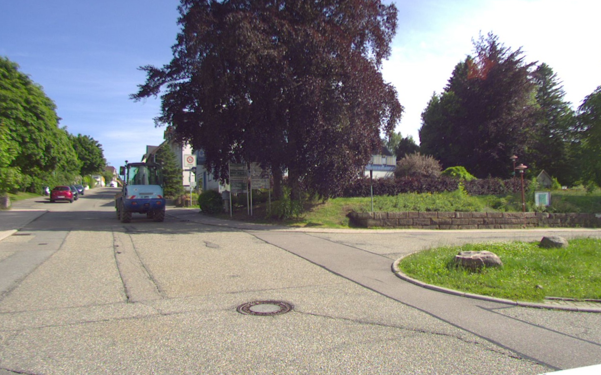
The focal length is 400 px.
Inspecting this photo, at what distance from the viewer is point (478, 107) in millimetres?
62820

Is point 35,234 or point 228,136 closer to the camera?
point 35,234

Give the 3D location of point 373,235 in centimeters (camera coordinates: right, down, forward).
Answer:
(255, 163, 1395)

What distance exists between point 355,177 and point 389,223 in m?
2.67

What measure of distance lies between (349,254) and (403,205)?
11.0m

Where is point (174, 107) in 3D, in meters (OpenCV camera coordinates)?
(-6.36, -3.92, 20.73)

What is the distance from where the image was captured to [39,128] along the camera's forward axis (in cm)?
3298

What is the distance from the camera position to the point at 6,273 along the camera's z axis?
7.22 meters

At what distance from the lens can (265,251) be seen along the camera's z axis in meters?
9.96

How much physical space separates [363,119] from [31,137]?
27900 millimetres

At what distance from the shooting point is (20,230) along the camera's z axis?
45.3ft

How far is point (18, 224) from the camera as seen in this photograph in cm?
1521

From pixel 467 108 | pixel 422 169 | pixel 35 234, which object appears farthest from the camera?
pixel 467 108

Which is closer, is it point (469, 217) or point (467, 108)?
point (469, 217)

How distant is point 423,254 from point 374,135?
1360 centimetres

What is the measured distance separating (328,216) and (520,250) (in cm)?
1103

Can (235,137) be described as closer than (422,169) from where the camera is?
Yes

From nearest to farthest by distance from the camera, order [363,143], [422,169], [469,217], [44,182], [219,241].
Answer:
[219,241]
[363,143]
[469,217]
[422,169]
[44,182]

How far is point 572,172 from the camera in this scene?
7729 cm

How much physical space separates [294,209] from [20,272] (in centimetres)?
1313

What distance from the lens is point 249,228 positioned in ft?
52.2

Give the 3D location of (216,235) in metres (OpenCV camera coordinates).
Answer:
(-2.75, 1.53, 13.30)

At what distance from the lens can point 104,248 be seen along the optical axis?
33.0 feet
